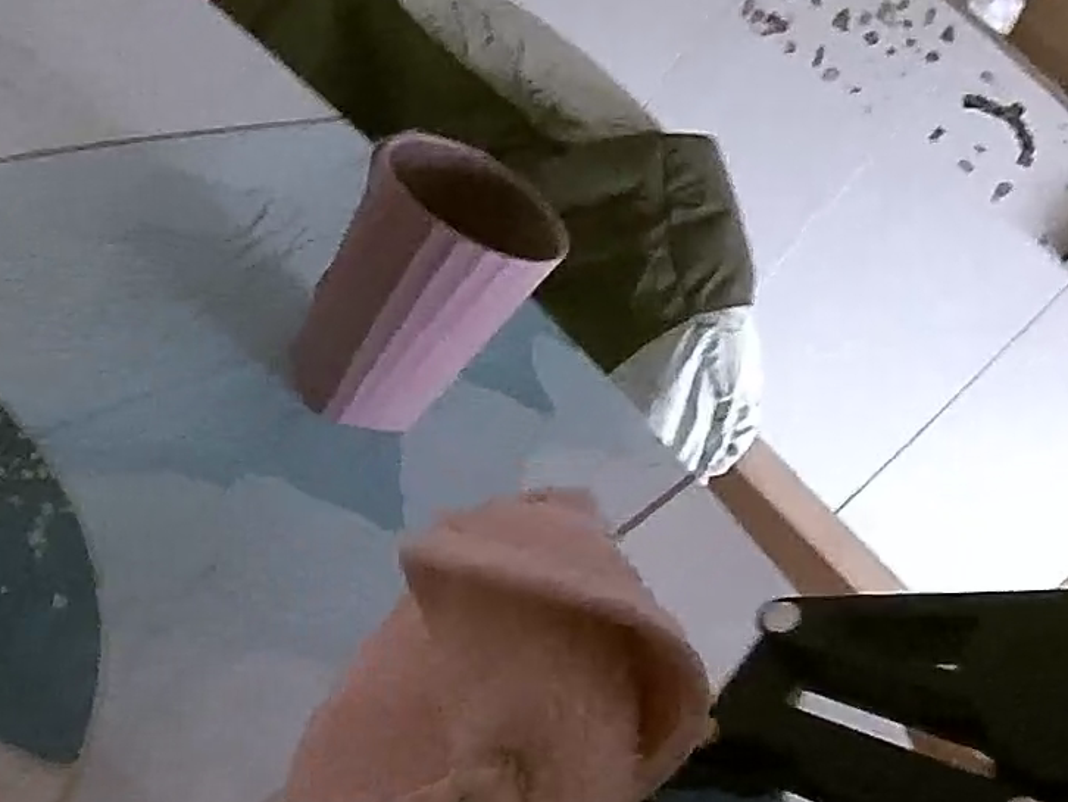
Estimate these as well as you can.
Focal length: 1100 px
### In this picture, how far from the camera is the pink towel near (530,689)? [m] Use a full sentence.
The estimated depth of the pink towel near (530,689) from the camera is 0.14 metres.

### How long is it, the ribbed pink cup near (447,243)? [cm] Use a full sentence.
The longest visible dimension of the ribbed pink cup near (447,243) is 12 centimetres.

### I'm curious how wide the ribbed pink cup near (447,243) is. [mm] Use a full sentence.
Side to side, the width of the ribbed pink cup near (447,243) is about 67 millimetres.

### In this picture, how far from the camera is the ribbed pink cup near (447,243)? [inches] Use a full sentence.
The estimated depth of the ribbed pink cup near (447,243) from the camera is 14 inches.

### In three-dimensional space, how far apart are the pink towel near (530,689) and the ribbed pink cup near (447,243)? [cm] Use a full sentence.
The segment joining the pink towel near (530,689) and the ribbed pink cup near (447,243) has a length of 26 centimetres.

